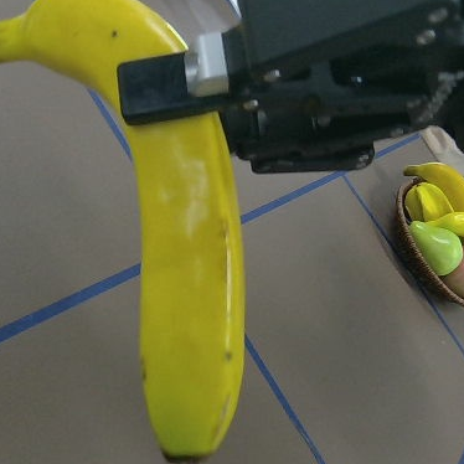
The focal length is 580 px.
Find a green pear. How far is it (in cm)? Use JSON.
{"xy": [439, 243], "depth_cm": 86.8}
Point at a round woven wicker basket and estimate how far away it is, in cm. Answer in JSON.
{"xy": [408, 249], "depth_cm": 88.1}
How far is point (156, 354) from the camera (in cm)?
26.1
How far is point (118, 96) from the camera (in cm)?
27.9
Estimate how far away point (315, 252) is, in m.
0.762
